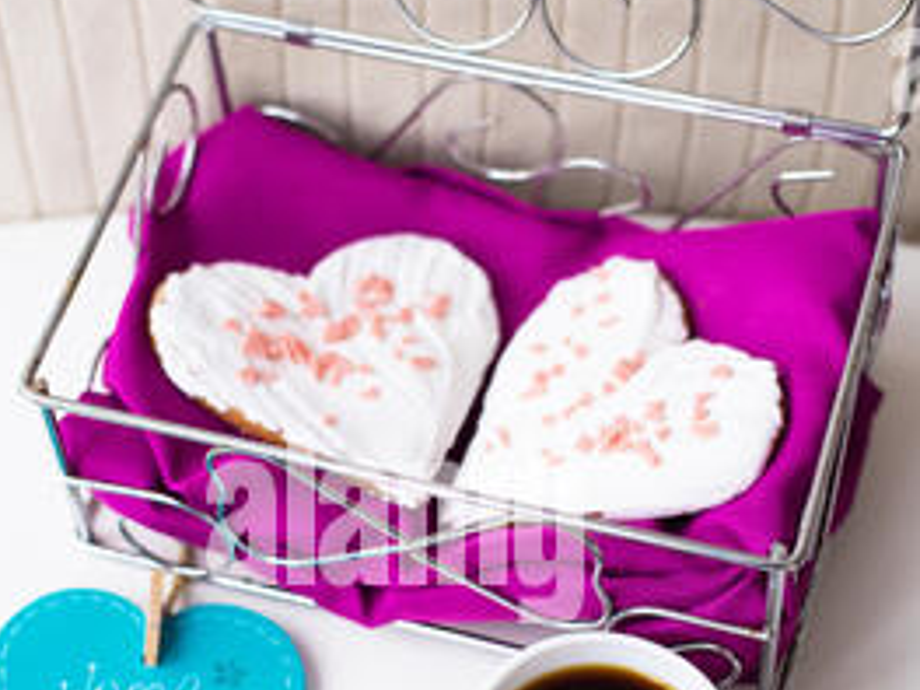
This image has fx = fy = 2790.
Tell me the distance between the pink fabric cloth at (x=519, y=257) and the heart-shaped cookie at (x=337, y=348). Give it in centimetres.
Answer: 7.0
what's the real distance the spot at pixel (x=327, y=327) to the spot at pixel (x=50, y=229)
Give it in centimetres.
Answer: 12.7
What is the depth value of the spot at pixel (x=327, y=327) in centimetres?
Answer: 86.5
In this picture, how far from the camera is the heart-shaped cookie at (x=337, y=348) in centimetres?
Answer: 85.9
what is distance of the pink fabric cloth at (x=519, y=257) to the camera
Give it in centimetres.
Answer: 88.5
